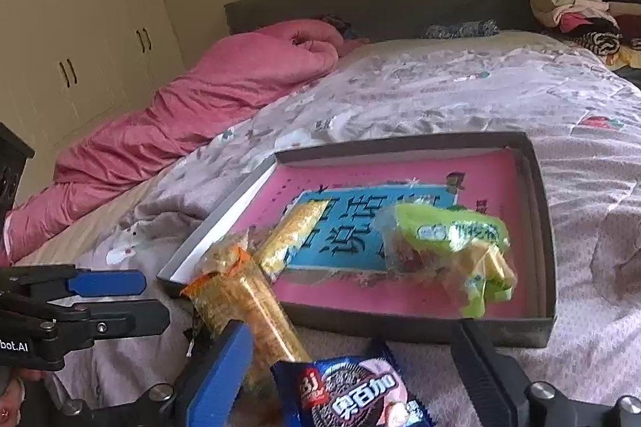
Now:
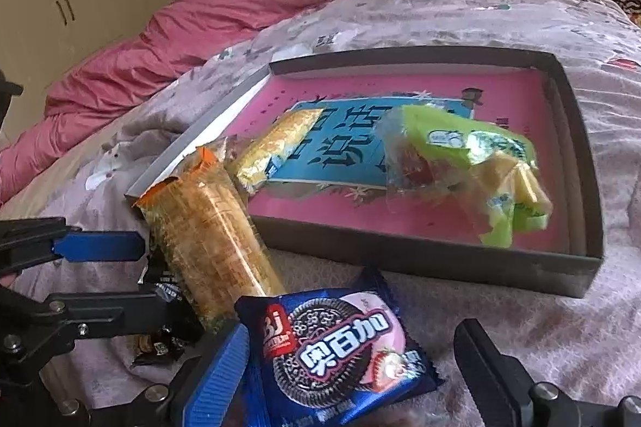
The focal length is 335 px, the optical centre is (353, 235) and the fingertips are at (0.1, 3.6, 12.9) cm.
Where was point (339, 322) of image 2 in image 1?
[359, 381]
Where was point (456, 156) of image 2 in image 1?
[440, 246]
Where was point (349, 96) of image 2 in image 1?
[349, 186]
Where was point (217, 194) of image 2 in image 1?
[254, 286]
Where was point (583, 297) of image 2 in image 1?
[545, 347]
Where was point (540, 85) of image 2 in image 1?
[514, 163]
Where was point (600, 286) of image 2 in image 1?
[563, 335]
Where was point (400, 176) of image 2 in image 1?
[397, 263]
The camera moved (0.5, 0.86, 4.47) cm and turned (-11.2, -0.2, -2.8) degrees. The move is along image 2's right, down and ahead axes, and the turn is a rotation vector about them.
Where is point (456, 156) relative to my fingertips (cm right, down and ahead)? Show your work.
In image 1: (440, 246)
Lens distortion: too large to triangulate
Depth ≈ 15.3 cm
Right of the camera ≈ 5.0 cm
Down from the camera ≈ -3.8 cm
Offset = (right, down, depth) - fingertips = (5.0, -3.8, 15.3) - (0.1, 3.6, 12.9) = (4.9, -7.4, 2.4) cm
Between the fingers? no
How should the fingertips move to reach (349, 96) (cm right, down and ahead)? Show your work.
In image 1: (349, 186)
Lens distortion: too large to triangulate
Depth ≈ 28.6 cm
Right of the camera ≈ -0.3 cm
Down from the camera ≈ -12.6 cm
Offset = (right, down, depth) - fingertips = (-0.3, -12.6, 28.6) - (0.1, 3.6, 12.9) = (-0.4, -16.2, 15.7) cm
Between the fingers? no
